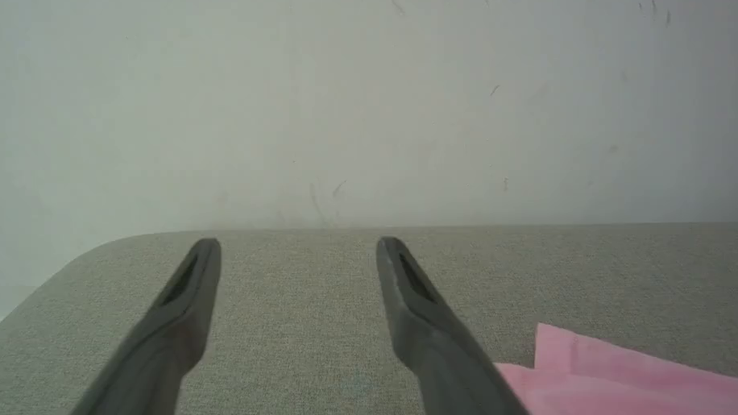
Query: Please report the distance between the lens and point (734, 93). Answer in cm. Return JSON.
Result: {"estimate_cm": 50.2}
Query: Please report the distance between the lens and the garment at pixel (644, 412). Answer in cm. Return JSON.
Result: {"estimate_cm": 22.7}
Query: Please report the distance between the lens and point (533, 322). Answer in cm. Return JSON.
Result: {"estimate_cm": 29.3}
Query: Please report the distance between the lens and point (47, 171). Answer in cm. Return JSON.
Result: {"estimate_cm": 57.8}
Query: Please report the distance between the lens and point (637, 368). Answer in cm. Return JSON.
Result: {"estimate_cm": 25.1}
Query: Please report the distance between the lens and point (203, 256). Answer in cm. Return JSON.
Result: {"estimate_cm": 9.0}
